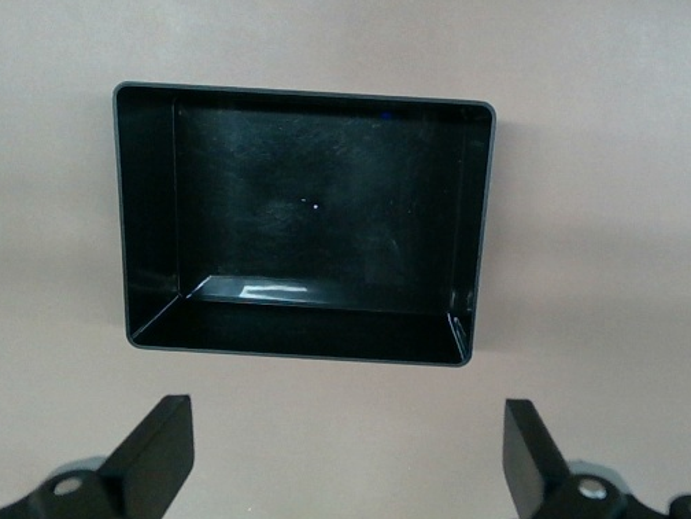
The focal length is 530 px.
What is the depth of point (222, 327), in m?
0.53
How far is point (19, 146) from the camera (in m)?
0.55
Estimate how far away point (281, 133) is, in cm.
54.5
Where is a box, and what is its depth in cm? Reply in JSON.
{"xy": [300, 224], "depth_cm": 56.6}
